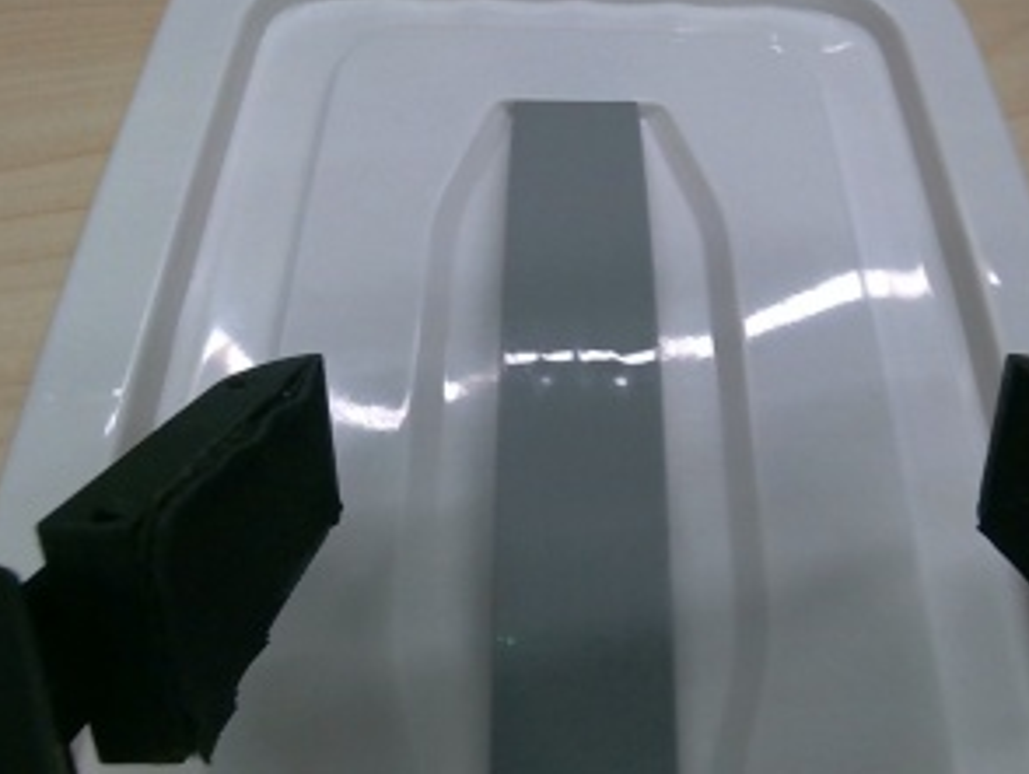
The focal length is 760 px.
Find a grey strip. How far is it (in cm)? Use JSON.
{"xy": [579, 443], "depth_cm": 12.8}
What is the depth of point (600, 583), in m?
0.12
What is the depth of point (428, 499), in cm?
12.5
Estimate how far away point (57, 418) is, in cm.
12.2
